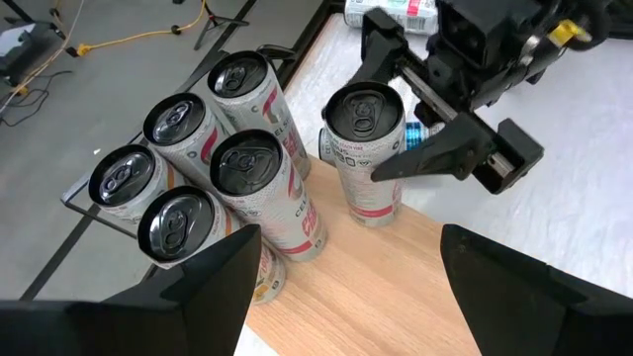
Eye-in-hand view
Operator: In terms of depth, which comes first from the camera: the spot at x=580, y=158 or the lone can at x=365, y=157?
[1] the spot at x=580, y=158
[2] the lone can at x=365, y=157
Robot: [2]
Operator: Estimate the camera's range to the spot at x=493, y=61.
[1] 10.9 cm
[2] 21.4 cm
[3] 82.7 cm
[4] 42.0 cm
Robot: [2]
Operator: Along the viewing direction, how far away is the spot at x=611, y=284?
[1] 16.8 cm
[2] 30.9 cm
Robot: [2]
